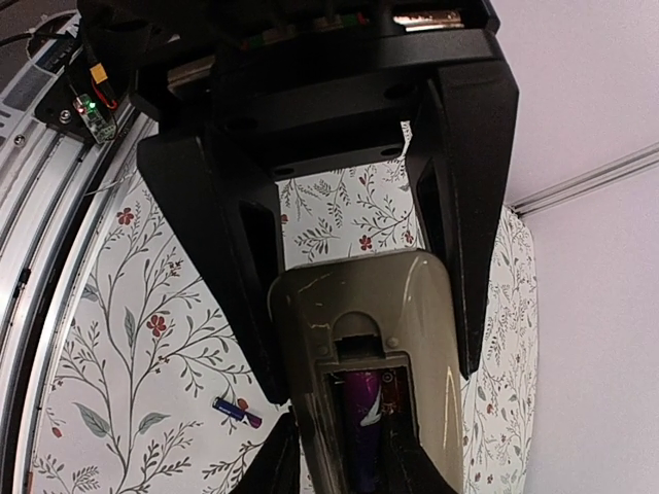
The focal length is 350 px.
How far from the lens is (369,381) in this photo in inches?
3.35

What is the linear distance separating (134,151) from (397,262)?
0.281 m

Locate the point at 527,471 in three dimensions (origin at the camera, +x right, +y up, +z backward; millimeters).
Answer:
(361, -417, -480)

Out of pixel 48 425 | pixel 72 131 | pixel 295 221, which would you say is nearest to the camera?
pixel 48 425

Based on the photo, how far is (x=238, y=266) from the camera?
80 millimetres

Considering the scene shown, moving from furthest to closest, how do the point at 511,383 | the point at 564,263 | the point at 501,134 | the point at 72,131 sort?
the point at 564,263, the point at 511,383, the point at 72,131, the point at 501,134

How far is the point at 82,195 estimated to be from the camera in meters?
0.240

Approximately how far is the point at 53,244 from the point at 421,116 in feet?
0.897

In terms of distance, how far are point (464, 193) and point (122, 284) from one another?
25.8cm

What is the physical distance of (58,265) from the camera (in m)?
0.217

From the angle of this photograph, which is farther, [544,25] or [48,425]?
[544,25]

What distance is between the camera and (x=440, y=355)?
0.081m

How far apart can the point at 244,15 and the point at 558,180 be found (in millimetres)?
761

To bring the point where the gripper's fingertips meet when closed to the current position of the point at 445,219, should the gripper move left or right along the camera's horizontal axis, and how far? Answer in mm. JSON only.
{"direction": "right", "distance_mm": 26}

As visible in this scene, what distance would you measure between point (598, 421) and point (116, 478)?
0.668 m

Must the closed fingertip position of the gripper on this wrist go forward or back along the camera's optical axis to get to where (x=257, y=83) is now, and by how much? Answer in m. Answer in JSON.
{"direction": "back", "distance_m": 0.022}

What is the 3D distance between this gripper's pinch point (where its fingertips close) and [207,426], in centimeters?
20.4

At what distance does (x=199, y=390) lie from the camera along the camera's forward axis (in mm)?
251

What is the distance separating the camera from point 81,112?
0.233m

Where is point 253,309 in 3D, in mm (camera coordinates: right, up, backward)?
(-19, -16, -84)

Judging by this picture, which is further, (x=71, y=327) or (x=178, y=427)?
(x=178, y=427)

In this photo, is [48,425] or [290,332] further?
[48,425]

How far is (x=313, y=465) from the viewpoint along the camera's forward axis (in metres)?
0.090

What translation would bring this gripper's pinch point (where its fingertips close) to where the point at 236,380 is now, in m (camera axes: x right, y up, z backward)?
(-0.080, -0.061, -0.177)

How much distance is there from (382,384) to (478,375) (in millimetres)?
443

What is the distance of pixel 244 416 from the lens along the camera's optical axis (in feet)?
0.857

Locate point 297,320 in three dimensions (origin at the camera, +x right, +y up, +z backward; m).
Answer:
(-0.008, -0.019, -0.085)
